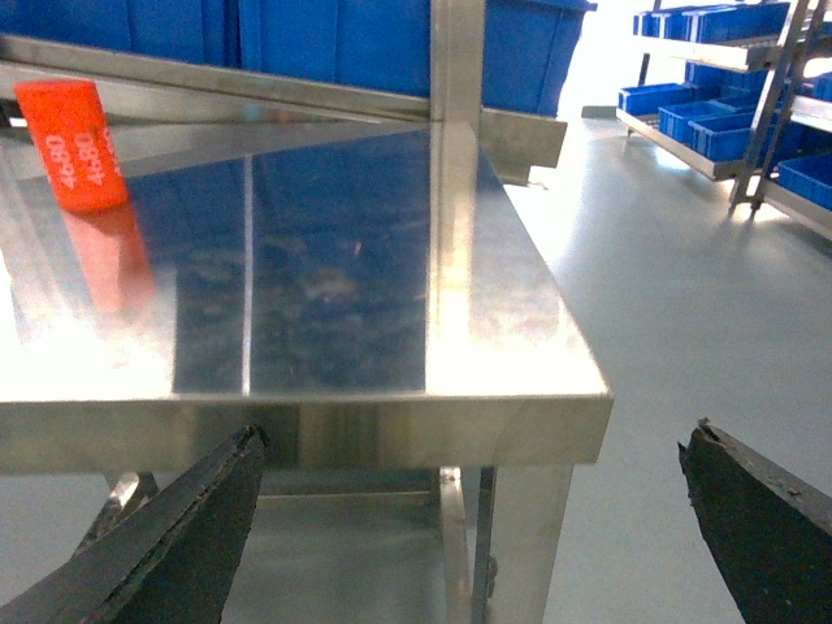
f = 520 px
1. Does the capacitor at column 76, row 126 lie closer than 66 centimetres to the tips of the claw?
Yes.
